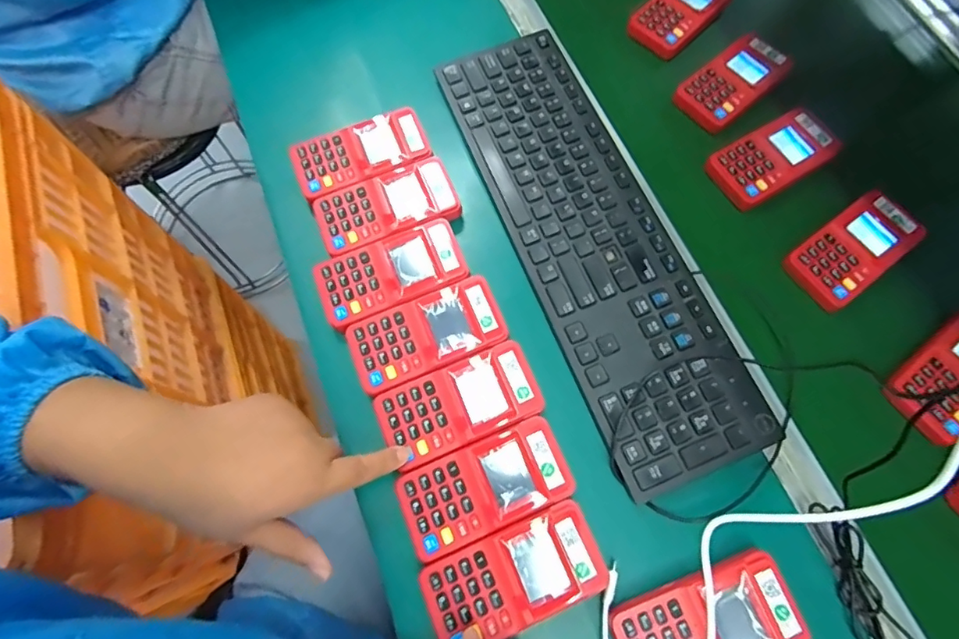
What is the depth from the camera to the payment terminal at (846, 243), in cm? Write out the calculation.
Edges: (805, 291), (903, 208)
True size parallel to the image plane ~ 11.6 cm
Size in pixels = sqrt((903 - 805)**2 + (291 - 208)**2) = 128 px
Focal length ~ 520 px
Depth = focal length * true size / size in pixels = 520 * 11.6 / 128 = 47.1 cm
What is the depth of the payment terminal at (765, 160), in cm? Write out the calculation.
Edges: (720, 189), (824, 125)
True size parallel to the image plane ~ 11.9 cm
Size in pixels = sqrt((824 - 720)**2 + (189 - 125)**2) = 122 px
Depth = focal length * true size / size in pixels = 520 * 11.9 / 122 = 50.7 cm
